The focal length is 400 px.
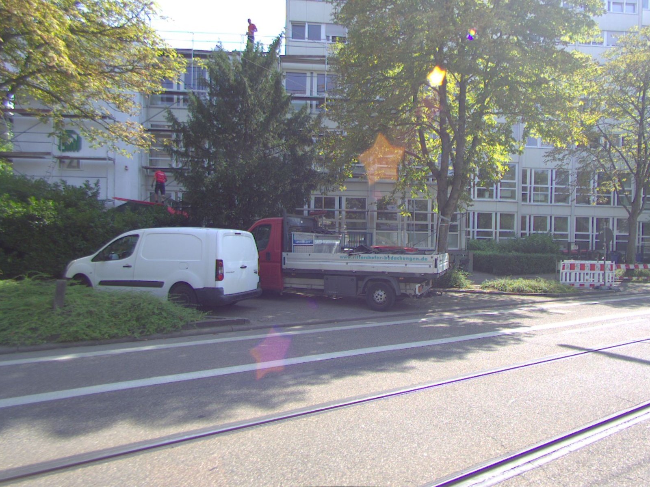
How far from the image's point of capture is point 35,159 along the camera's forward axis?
21.0 meters

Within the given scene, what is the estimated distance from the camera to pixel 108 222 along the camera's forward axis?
12.9 meters

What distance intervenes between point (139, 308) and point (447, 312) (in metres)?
6.29

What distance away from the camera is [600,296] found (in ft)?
39.5

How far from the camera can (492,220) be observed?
30.7 m

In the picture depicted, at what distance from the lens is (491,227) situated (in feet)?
101

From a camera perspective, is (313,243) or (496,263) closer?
(313,243)

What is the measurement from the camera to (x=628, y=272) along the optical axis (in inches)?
792

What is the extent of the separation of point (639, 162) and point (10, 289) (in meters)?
24.7

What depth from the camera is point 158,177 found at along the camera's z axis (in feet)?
60.5

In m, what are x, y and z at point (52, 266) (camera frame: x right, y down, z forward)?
(-8.07, 0.64, 12.27)

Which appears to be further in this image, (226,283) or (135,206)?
(135,206)

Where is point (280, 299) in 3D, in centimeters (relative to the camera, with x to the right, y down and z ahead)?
(-112, 138, 1029)

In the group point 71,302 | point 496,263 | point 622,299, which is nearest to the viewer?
point 71,302

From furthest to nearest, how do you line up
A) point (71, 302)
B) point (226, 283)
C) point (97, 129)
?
point (97, 129), point (226, 283), point (71, 302)

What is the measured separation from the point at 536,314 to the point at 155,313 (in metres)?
7.74

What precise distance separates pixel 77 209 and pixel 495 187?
27.8 m

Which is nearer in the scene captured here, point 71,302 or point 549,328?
point 71,302

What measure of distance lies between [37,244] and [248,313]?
7.71 metres

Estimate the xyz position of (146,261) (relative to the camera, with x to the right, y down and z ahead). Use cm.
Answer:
(-375, 37, 859)

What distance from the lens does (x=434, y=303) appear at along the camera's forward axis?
1016cm

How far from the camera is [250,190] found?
13.6 m

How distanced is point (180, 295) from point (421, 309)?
5329 mm
